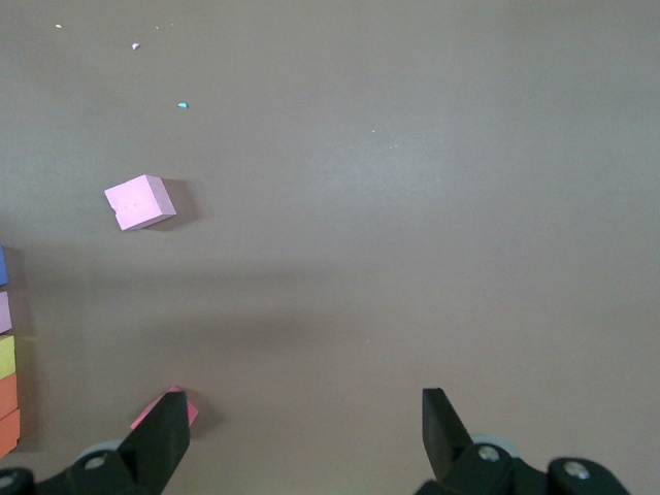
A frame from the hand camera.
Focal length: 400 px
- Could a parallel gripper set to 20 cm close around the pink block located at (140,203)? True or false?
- True.
